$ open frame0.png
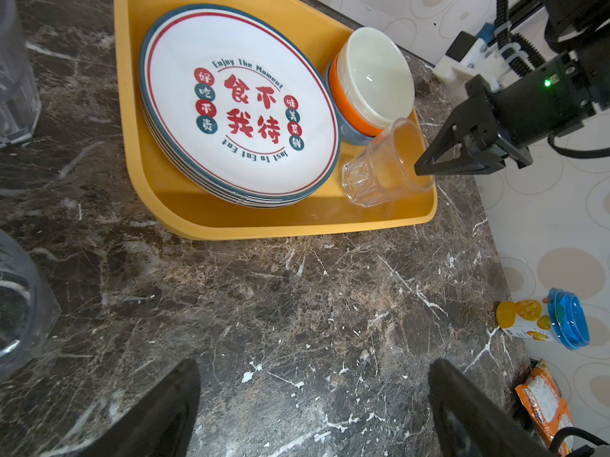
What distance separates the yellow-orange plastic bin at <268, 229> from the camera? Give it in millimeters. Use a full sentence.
From the look of it, the yellow-orange plastic bin at <268, 229> is 199 millimetres from the camera.
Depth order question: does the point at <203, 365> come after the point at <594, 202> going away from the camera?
no
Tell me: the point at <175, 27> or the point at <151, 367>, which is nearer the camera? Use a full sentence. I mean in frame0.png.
In the comparison between the point at <175, 27> and the point at <151, 367>, the closer to the camera is the point at <151, 367>.
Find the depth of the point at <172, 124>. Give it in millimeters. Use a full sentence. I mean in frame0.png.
The point at <172, 124> appears at a camera distance of 216 millimetres.
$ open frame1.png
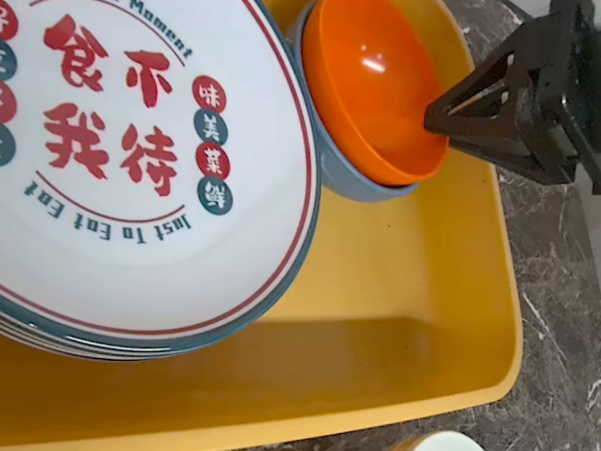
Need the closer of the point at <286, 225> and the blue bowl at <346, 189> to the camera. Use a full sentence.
Between the point at <286, 225> and the blue bowl at <346, 189>, the one closer to the camera is the point at <286, 225>.
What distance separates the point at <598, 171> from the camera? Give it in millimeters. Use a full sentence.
The camera is separated from the point at <598, 171> by 323 millimetres.
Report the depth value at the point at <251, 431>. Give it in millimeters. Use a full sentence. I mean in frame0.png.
The depth of the point at <251, 431> is 226 millimetres.
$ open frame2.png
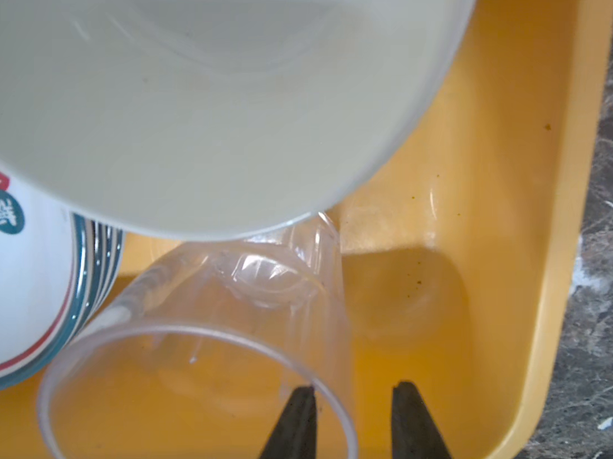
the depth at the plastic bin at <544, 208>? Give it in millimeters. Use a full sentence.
The distance from the camera to the plastic bin at <544, 208> is 87 millimetres.
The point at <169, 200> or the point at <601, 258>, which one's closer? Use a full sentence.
Looking at the point at <601, 258> and the point at <169, 200>, what sits nearer the lens is the point at <169, 200>.
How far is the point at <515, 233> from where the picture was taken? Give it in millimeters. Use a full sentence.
The distance from the camera to the point at <515, 233> comes out to 106 millimetres.
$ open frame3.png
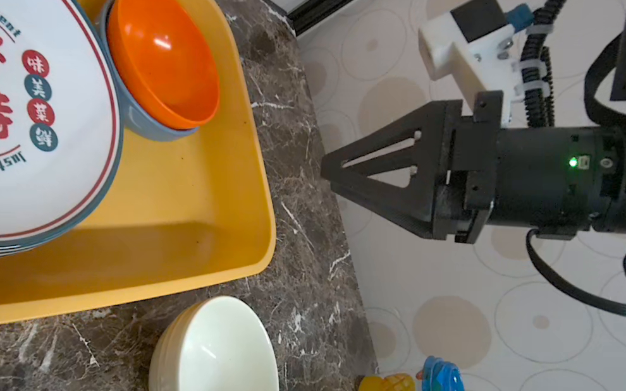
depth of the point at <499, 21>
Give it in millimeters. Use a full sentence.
The point at <499, 21> has a depth from the camera of 330 millimetres.
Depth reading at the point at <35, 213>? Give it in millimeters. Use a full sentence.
The distance from the camera to the point at <35, 213> comes out to 212 millimetres.
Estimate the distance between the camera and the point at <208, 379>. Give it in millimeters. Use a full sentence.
The picture puts the point at <208, 379> at a depth of 332 millimetres.
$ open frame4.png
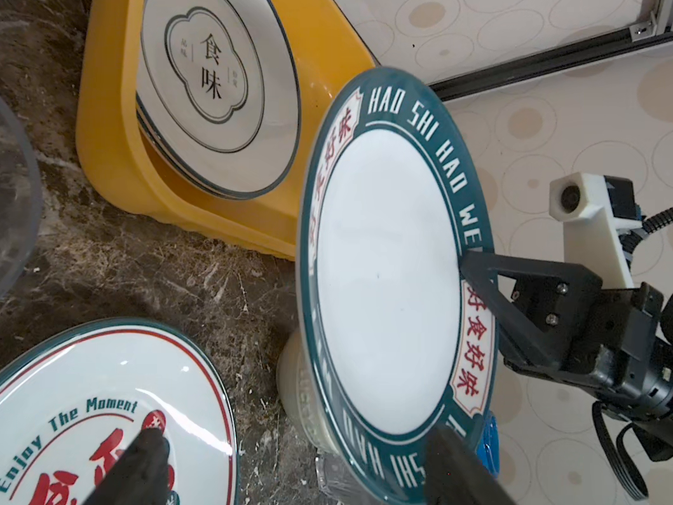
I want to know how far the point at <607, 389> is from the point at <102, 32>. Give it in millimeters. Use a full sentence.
Taking depth into account, the point at <607, 389> and the point at <102, 32> are 343 millimetres apart.
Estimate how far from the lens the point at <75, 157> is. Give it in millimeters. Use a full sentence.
The picture puts the point at <75, 157> at a depth of 233 millimetres.
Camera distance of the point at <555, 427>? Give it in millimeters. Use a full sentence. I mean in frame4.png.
The z-distance from the camera to the point at <555, 427> is 762 millimetres.
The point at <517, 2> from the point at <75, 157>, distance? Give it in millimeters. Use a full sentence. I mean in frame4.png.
The distance of the point at <517, 2> from the point at <75, 157> is about 708 millimetres.
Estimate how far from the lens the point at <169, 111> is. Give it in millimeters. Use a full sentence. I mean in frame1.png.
The estimated depth of the point at <169, 111> from the camera is 286 millimetres.
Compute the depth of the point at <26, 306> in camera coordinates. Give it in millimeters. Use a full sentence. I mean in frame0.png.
The camera is separated from the point at <26, 306> by 176 millimetres.
